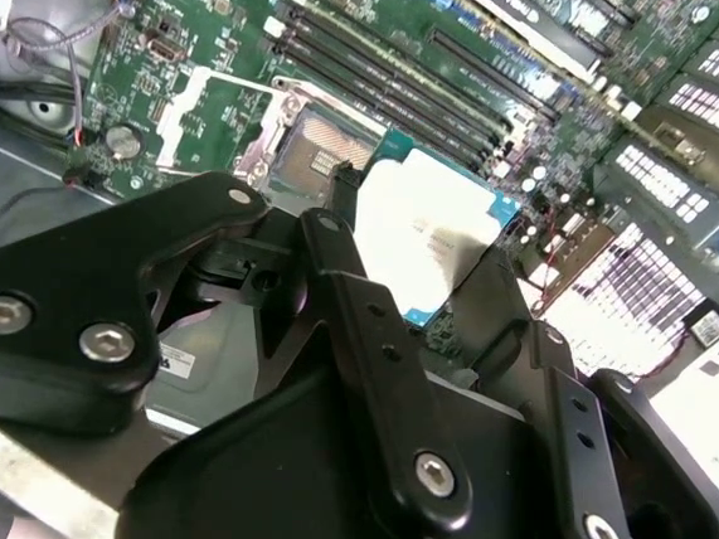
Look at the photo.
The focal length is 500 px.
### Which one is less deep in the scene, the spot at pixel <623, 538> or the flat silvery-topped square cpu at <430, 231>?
It's the spot at pixel <623, 538>.

